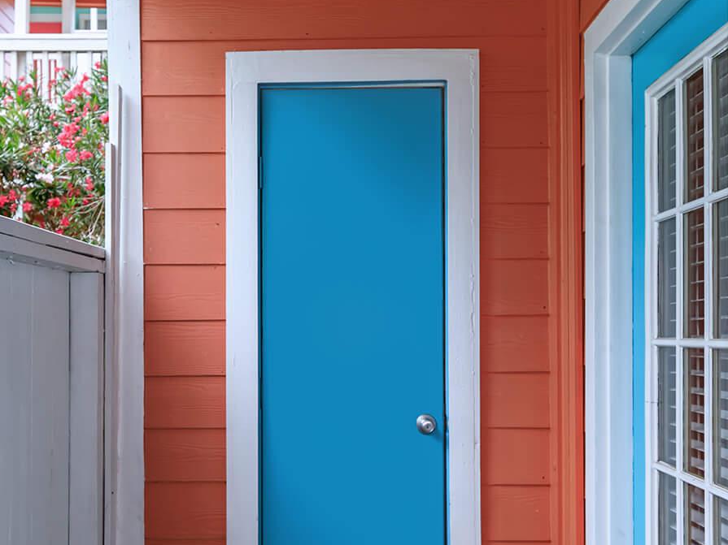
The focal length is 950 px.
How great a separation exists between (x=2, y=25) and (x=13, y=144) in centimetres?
430

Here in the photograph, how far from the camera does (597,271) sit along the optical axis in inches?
97.9

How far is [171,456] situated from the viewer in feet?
9.18

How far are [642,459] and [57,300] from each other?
157cm

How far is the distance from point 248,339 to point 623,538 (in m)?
1.19

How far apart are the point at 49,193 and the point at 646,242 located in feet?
5.79

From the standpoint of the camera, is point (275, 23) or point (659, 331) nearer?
point (659, 331)

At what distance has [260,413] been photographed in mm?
2819

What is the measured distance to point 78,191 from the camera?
2.94 meters

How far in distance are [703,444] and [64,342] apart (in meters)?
1.63

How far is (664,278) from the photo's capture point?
223 centimetres

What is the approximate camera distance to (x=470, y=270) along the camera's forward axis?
9.31 feet

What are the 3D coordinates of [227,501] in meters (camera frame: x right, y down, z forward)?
(-0.41, 0.69, 2.78)

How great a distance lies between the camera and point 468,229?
285 cm

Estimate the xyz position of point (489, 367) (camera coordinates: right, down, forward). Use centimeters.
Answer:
(37, 29, 284)

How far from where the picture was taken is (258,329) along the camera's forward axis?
112 inches

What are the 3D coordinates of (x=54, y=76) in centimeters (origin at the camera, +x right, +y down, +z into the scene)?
(-111, -69, 341)

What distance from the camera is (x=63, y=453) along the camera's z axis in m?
2.51

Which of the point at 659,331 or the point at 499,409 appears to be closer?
the point at 659,331

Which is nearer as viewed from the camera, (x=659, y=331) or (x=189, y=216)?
(x=659, y=331)

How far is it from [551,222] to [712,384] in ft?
3.28
